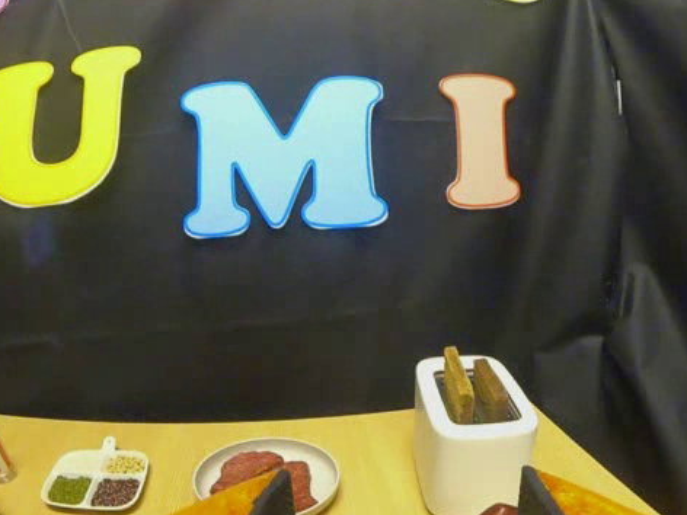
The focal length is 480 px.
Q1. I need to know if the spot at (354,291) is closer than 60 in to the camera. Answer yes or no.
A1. yes

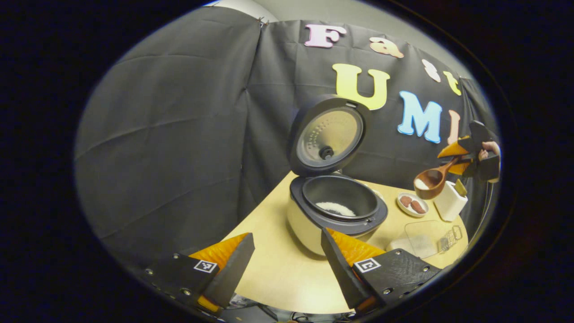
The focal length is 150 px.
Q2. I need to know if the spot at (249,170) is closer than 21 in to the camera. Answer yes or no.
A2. no

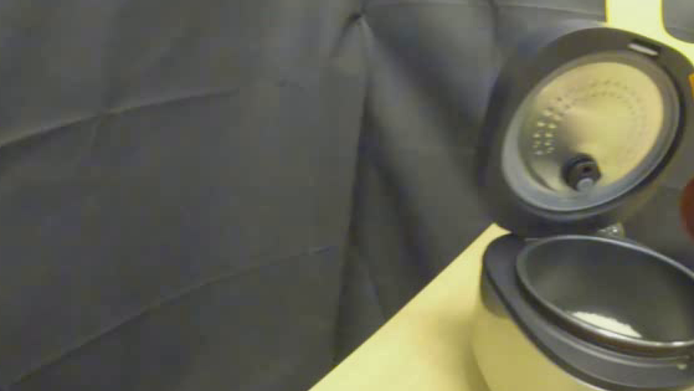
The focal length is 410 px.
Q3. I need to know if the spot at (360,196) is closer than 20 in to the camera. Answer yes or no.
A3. no

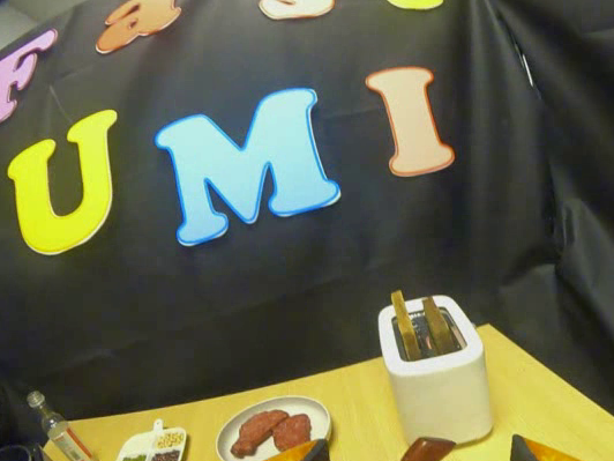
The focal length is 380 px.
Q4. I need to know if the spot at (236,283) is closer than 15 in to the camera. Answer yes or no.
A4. no

